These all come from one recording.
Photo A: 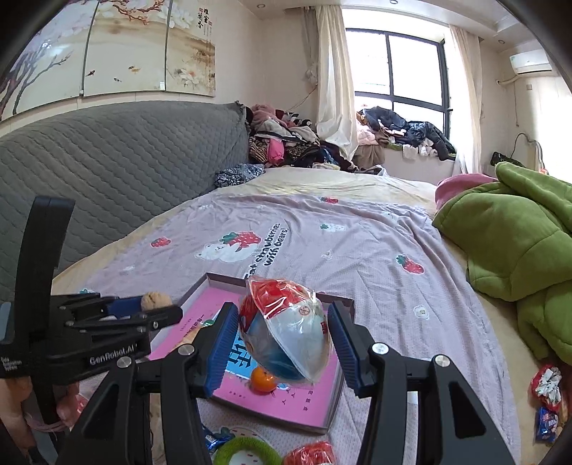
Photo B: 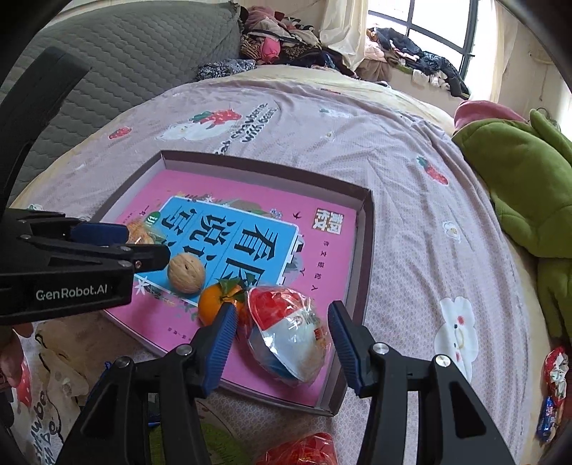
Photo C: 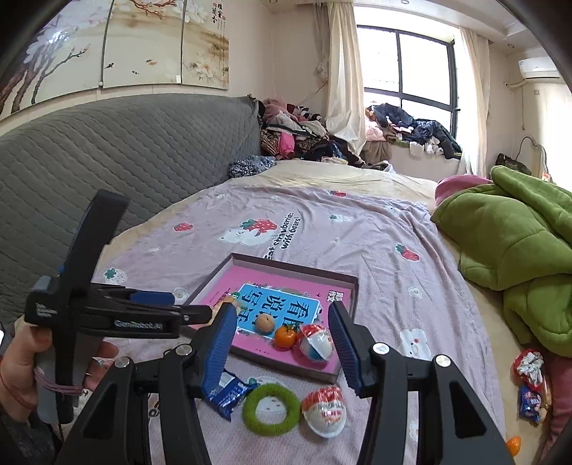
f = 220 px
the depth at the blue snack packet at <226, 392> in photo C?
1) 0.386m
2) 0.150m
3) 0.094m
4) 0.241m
4
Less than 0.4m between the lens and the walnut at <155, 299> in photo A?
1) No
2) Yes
2
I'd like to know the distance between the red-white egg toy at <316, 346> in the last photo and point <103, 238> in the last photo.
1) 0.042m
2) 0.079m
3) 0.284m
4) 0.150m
3
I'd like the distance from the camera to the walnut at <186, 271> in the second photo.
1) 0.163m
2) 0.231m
1
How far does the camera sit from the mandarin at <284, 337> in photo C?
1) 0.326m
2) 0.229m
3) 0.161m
1
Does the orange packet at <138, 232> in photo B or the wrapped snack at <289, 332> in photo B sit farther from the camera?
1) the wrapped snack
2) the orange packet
2
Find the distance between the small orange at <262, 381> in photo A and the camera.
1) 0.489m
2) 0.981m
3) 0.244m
3
